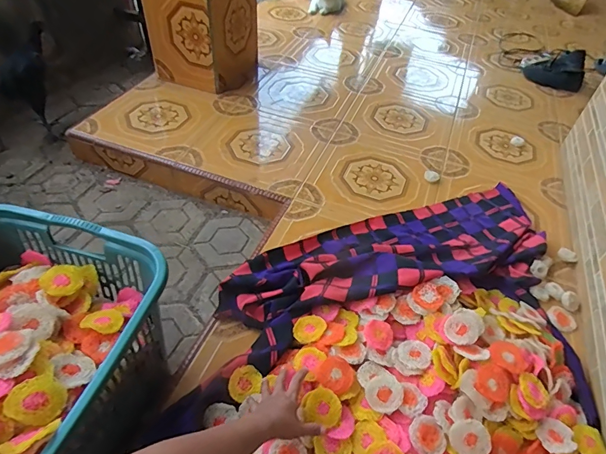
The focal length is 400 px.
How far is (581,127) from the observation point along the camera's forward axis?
125.0cm

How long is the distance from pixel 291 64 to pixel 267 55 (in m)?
0.107

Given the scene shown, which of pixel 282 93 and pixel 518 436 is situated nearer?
pixel 518 436

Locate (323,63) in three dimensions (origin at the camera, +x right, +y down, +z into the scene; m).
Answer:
(0.086, -0.683, 1.682)

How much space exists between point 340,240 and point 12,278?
2.250 feet

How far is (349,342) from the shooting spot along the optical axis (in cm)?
77.6

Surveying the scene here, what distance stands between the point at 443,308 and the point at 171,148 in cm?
89.3

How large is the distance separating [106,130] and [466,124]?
122.3 centimetres

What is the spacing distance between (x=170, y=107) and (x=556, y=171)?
128.5cm

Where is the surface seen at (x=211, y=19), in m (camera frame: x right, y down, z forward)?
(-0.285, -0.647, 1.263)

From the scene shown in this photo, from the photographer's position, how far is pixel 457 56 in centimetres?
182.2

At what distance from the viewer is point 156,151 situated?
1.220 meters

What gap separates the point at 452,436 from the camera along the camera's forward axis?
65.9 cm

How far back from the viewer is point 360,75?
5.430 ft

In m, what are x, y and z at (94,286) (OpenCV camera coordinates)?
(-0.388, 0.111, 0.754)

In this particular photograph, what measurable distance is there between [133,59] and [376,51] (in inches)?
42.31

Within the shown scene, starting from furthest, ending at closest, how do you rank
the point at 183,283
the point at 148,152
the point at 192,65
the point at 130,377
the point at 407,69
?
1. the point at 407,69
2. the point at 192,65
3. the point at 148,152
4. the point at 183,283
5. the point at 130,377

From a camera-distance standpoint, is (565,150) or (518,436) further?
(565,150)

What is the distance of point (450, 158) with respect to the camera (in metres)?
1.296

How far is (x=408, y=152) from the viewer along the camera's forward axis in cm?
131.7

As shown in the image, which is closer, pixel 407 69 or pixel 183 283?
pixel 183 283

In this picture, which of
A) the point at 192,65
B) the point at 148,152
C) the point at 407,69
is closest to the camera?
the point at 148,152

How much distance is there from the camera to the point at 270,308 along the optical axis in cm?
83.8
